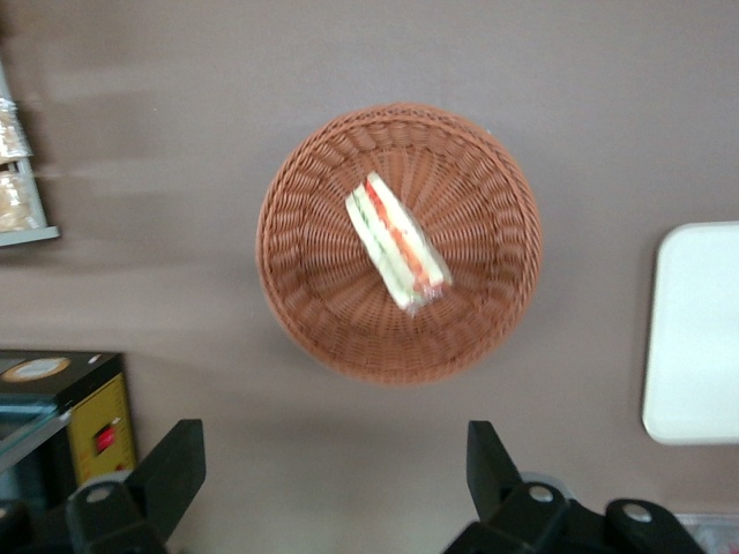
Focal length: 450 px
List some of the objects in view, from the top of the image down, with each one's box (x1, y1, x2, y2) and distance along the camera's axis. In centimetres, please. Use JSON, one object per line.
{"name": "grey metal rack", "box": [0, 62, 60, 247], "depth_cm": 47.7}
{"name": "brown wicker basket", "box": [257, 104, 542, 385], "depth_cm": 48.1}
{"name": "clear plastic food package", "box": [0, 171, 39, 232], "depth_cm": 47.1}
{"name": "clear plastic food package", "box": [345, 172, 453, 315], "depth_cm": 40.3}
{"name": "white plastic tray", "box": [643, 222, 739, 444], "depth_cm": 53.6}

